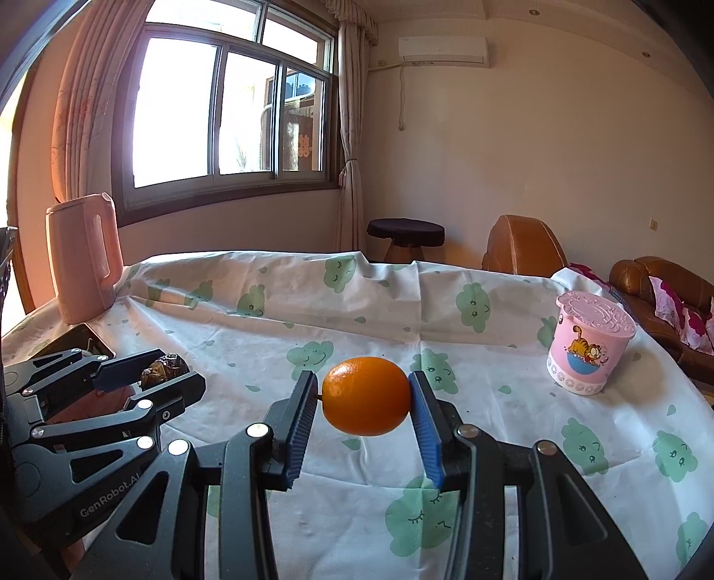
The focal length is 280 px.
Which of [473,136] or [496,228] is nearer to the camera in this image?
[496,228]

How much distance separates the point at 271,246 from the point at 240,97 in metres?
1.04

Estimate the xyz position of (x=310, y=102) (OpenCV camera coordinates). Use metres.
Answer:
(-0.396, -1.633, 1.708)

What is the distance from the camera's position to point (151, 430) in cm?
8.4

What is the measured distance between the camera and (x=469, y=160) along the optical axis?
1898mm

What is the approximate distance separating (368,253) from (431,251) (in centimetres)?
56.8

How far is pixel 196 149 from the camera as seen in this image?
1.09 m

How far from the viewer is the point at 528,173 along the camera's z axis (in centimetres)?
170.9

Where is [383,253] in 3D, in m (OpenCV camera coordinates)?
(0.204, -0.476, 2.390)

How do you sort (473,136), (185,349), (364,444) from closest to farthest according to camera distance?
1. (364,444)
2. (185,349)
3. (473,136)

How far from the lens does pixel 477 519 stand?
0.04m

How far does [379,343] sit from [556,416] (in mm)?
202

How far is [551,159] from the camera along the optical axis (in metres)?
1.56

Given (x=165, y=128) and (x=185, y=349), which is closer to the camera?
(x=185, y=349)

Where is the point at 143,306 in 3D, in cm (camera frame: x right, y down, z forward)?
(-34.1, -0.2, 33.3)

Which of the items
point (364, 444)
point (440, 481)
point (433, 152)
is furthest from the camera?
point (433, 152)

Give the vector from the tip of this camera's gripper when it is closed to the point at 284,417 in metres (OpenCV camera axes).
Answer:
(-0.026, -0.001, -0.047)

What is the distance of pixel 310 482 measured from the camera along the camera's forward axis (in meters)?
0.15

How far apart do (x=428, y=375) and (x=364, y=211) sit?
7.870 ft

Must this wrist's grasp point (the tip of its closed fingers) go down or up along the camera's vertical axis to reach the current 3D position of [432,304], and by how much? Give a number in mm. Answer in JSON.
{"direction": "up", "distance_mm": 40}

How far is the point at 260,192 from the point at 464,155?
1626mm

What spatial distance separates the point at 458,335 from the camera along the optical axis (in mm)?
299

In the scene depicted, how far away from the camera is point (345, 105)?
69.45 inches

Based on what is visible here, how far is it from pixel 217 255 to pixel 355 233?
2.00 metres

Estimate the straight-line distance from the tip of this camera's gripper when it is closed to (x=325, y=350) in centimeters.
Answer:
15.7

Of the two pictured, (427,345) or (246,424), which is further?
(427,345)

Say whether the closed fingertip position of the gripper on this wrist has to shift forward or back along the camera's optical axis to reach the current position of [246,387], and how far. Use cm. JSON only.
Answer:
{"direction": "forward", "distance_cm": 9.4}
